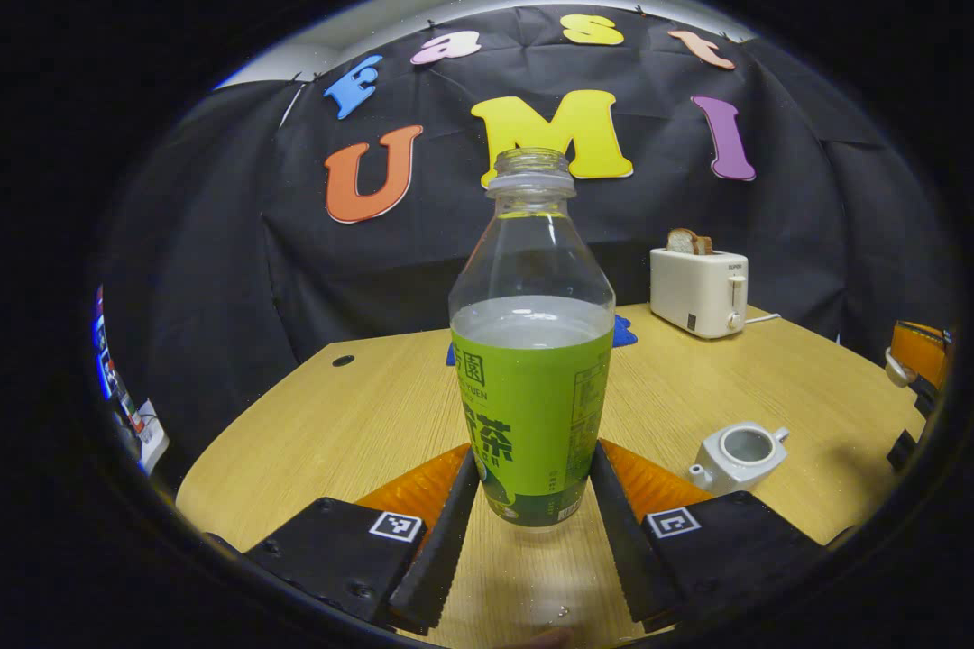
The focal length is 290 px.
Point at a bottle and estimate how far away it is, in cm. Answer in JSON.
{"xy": [532, 296], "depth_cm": 8.4}
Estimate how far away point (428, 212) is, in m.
0.557
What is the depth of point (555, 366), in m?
0.084
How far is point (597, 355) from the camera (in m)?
0.091
